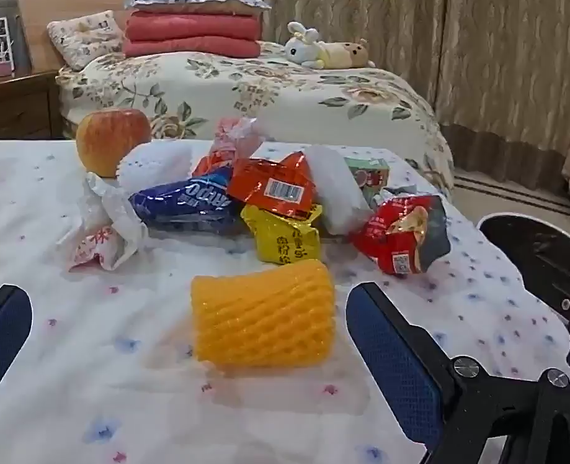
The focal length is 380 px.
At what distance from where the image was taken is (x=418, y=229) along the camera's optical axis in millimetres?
287

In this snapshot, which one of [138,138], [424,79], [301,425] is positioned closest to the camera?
[301,425]

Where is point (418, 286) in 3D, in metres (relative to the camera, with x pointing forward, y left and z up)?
(0.302, -0.111, -0.046)

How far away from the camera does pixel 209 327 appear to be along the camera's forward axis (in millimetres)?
185

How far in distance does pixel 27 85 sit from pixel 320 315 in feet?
4.563

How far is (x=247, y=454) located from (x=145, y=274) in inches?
6.26

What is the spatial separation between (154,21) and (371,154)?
119.5 centimetres

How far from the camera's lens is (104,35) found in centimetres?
148.5

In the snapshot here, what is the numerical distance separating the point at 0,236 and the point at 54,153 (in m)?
0.229

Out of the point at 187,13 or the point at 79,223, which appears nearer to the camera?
the point at 79,223

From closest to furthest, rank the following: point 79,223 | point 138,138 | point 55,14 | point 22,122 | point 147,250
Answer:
point 79,223 → point 147,250 → point 138,138 → point 22,122 → point 55,14

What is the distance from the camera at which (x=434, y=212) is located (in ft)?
0.940

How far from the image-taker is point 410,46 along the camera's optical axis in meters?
1.875

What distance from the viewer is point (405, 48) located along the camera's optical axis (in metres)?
1.888

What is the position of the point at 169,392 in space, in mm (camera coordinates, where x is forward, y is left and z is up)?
(187, 57, -88)

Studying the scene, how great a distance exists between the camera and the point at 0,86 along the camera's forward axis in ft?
3.168

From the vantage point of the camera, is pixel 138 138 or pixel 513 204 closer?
pixel 138 138

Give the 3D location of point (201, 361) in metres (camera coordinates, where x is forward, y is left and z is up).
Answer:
(0.211, 0.045, -0.076)

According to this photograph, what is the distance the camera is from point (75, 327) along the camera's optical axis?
209 mm

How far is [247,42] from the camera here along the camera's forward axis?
4.682 ft

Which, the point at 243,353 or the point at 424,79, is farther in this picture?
the point at 424,79

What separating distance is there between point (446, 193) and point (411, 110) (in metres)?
0.255

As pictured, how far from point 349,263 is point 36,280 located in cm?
24.7
